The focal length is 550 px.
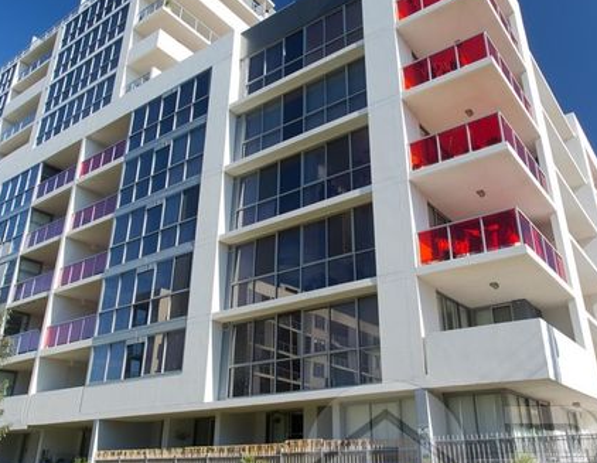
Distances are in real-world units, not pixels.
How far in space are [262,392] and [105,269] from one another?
467 inches

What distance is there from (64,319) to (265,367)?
14.8m

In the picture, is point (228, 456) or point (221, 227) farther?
point (221, 227)

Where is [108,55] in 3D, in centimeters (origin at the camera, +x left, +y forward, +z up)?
(1262, 3756, 1168)

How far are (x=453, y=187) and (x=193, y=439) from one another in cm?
1537

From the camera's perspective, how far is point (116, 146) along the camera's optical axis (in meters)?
31.5

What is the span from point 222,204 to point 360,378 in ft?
32.9

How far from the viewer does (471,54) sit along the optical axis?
1946 centimetres

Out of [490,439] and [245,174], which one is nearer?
[490,439]

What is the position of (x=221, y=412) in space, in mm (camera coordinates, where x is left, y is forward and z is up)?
(2945, 21504, -6975)

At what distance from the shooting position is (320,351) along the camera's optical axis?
18.9 metres

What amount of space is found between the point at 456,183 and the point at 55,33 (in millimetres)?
38644

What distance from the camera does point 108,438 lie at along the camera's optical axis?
24510 mm

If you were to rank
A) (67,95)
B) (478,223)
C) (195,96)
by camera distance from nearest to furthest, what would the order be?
1. (478,223)
2. (195,96)
3. (67,95)

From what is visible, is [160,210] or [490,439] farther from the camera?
[160,210]

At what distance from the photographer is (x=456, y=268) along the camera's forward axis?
16.5m

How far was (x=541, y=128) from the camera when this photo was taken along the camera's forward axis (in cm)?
2184

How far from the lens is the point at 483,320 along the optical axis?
65.2 ft

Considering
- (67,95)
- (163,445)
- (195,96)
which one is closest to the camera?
(163,445)

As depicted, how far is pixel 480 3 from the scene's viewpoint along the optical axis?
801 inches

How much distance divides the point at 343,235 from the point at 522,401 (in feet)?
26.8

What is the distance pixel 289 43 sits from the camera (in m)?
25.6

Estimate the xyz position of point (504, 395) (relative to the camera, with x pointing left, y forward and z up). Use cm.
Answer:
(-637, 1676, -507)
